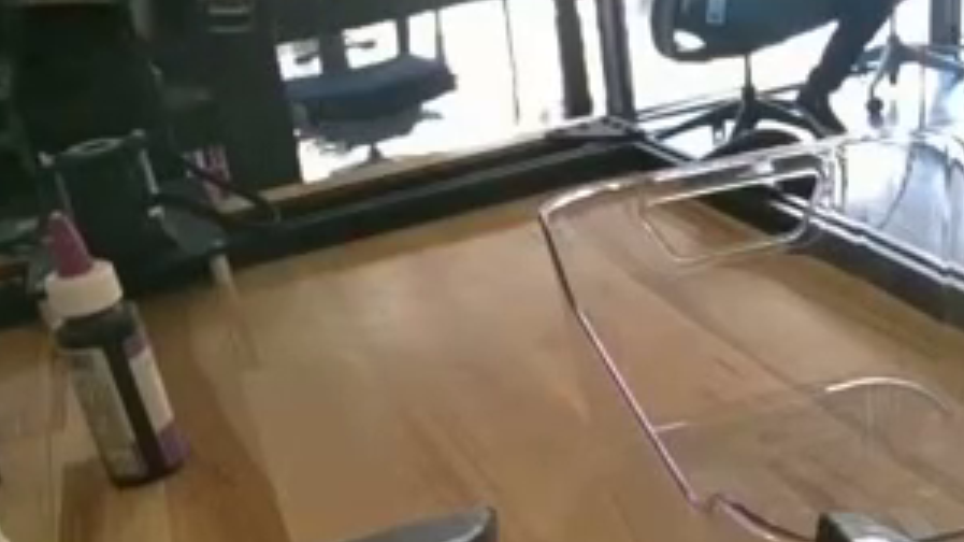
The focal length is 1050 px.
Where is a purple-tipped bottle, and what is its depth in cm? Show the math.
Pixel: (104, 340)
Edge pixels: (57, 214), (151, 478)
Size in the image = √((151 − 57)² + (478 − 214)²) = 280 px
Actual size ≈ 11.9 cm
Depth = focal length × actual size ÷ size in the image = 1050 × 11.9 ÷ 280 = 44.6 cm
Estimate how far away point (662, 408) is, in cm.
46.1
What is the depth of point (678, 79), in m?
3.516
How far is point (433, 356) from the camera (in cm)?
53.9
